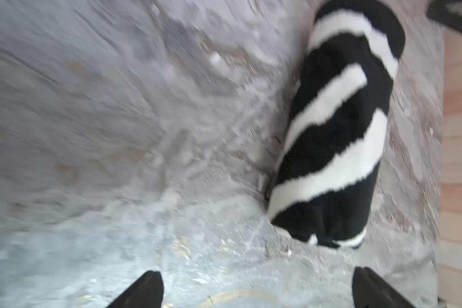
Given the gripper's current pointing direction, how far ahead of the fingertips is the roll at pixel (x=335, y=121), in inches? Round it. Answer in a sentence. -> The forward distance from the fingertips along the gripper's axis to the roll at pixel (x=335, y=121) is 5 inches.
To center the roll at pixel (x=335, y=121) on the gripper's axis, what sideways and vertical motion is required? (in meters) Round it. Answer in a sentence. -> To line the gripper up with the roll at pixel (x=335, y=121) in its own frame, it should move 0.08 meters right and 0.02 meters up.
